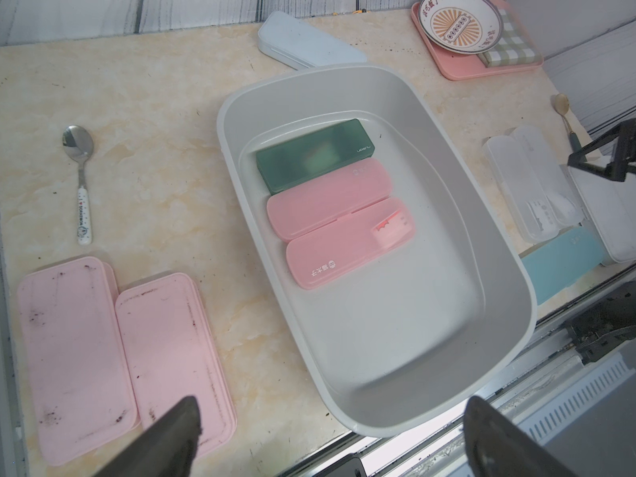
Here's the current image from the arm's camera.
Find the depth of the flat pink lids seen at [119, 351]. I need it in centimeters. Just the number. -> 30.6
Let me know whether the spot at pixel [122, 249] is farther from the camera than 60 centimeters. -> No.
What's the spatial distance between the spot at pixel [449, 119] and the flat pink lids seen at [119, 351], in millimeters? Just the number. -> 649
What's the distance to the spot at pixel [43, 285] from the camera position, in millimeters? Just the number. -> 319
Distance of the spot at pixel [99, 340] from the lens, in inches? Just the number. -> 12.1
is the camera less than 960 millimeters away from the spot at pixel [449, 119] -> Yes.
